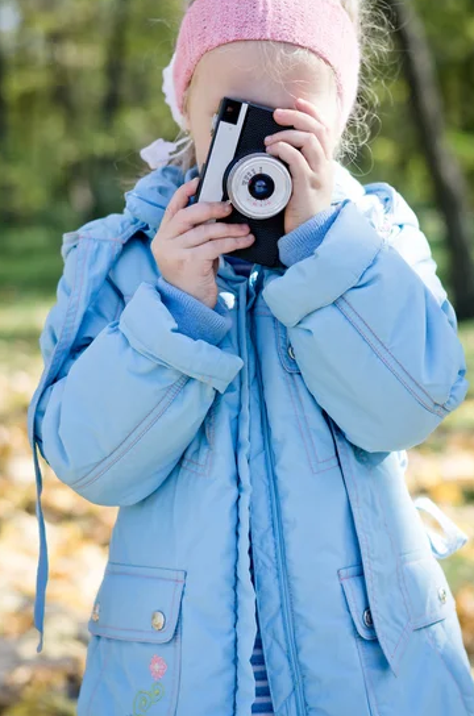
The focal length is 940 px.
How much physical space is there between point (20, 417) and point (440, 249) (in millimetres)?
10908

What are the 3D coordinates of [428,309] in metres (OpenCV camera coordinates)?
(0.33, -0.08, 1.60)

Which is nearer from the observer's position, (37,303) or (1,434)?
(1,434)

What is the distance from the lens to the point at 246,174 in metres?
1.55

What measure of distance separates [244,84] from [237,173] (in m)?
0.16

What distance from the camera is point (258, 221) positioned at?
5.23ft

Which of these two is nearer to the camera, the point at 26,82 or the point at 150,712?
the point at 150,712

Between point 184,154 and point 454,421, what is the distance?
12.4 feet

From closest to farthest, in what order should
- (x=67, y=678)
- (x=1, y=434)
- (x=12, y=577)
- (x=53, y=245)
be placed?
(x=67, y=678), (x=12, y=577), (x=1, y=434), (x=53, y=245)

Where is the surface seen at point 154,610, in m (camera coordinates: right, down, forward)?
(-0.14, 0.42, 1.56)

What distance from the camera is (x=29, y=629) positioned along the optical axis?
10.1 ft

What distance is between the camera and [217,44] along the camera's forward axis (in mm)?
1615

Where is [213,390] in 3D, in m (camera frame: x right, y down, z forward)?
(-0.04, 0.05, 1.59)

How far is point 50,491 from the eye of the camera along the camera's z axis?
4.32 m

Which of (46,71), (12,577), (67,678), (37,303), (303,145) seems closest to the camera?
(303,145)

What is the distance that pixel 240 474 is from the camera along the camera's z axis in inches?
61.6

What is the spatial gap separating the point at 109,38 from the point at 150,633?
1916cm

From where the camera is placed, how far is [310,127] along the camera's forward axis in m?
1.56

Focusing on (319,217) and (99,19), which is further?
(99,19)

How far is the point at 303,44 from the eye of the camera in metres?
1.59

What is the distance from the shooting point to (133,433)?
155cm

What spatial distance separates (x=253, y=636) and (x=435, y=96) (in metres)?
7.77

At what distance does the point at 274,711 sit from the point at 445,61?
20.3 meters
